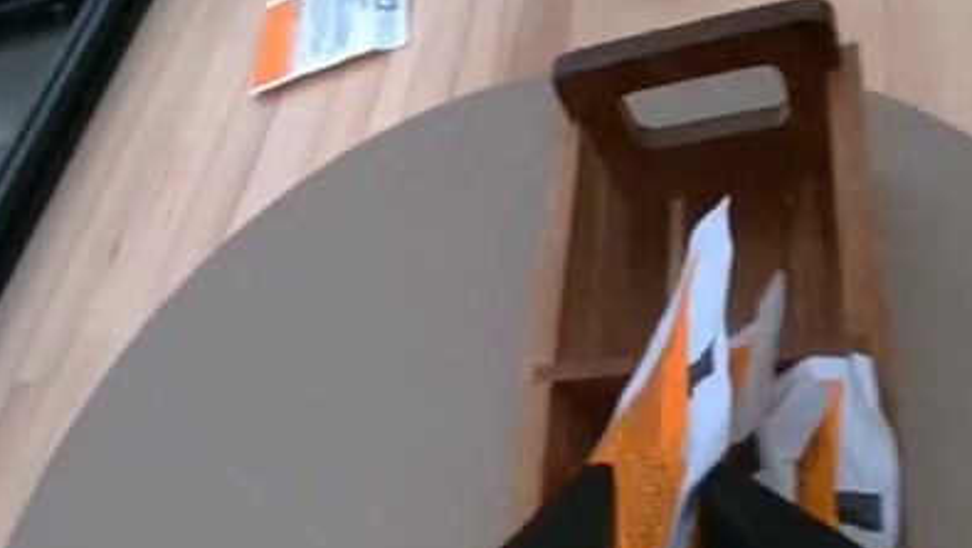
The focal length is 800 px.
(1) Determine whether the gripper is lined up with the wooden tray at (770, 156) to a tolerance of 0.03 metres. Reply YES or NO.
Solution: NO
